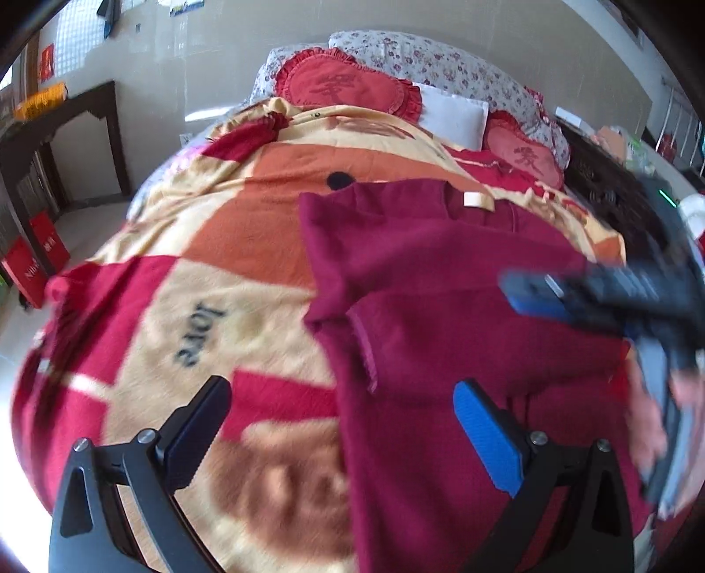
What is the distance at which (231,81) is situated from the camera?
876 millimetres

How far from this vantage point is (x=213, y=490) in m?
0.121

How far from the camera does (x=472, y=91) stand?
0.675m

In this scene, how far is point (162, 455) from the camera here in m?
0.058

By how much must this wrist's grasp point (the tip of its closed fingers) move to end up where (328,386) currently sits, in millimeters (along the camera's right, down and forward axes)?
(-8, 25, 51)

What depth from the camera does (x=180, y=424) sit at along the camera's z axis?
7.2 cm

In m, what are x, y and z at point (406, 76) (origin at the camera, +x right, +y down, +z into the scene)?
(0.226, -0.766, 0.664)

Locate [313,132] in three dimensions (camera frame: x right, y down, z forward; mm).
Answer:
(-44, -278, 380)

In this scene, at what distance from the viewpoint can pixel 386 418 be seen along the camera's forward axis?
15.8cm

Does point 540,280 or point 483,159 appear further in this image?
point 483,159

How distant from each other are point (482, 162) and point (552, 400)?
495 millimetres

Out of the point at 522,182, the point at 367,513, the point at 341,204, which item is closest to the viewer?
the point at 367,513

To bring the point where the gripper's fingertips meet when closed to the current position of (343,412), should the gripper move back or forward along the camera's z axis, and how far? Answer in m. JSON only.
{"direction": "forward", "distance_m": 0.031}

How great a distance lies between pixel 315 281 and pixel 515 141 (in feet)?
3.330

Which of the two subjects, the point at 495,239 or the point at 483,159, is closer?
the point at 495,239

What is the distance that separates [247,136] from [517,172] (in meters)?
0.559

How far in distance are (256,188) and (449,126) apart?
0.694m

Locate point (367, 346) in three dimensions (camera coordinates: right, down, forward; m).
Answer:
(0.018, 0.030, 0.177)

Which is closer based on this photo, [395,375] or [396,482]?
[396,482]

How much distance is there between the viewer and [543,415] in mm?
161

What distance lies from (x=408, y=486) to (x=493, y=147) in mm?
1030

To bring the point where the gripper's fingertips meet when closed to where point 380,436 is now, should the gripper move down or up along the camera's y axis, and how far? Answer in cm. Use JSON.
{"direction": "down", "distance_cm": 4.8}

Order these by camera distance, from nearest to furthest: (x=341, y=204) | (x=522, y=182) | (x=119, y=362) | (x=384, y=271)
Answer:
(x=119, y=362) → (x=384, y=271) → (x=341, y=204) → (x=522, y=182)

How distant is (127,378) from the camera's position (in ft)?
0.452

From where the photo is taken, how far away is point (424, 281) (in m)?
0.234

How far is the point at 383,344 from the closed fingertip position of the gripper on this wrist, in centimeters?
5.3

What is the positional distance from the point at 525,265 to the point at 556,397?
0.160 metres
